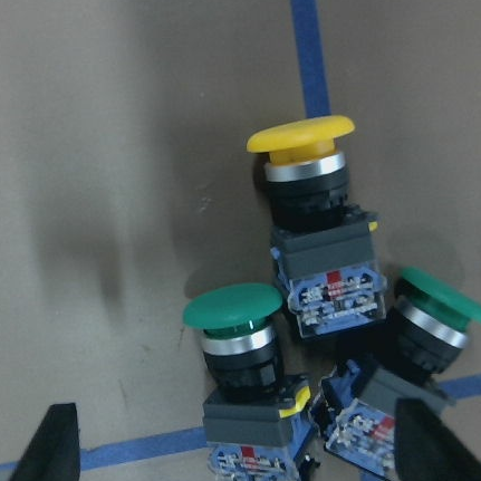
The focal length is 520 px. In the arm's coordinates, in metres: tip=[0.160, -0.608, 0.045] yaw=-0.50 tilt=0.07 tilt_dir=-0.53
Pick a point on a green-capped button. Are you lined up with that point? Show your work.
Green-capped button: at (440, 300)
Going straight down, the gripper lands at: (220, 374)
Gap right in the image ≈ 0.080 m
Gap up in the image ≈ 0.027 m
Image right, in the arm's axes = (cos(yaw), sin(yaw)) = (cos(-0.50), sin(-0.50)) = (0.878, -0.479)
Image up, in the arm's axes = (-sin(yaw), cos(yaw)) = (0.479, 0.878)
Move = gap right · image right + gap up · image up = 0.080 · (0.878, -0.479) + 0.027 · (0.479, 0.878) = (0.083, -0.015) m
New position = tip + move = (0.160, -0.608) + (0.083, -0.015) = (0.243, -0.623) m
Length of the move = √(0.083² + (-0.015)²) = 0.084 m
Lined up (within 0.02 m)? 0.084 ≥ 0.02, so no
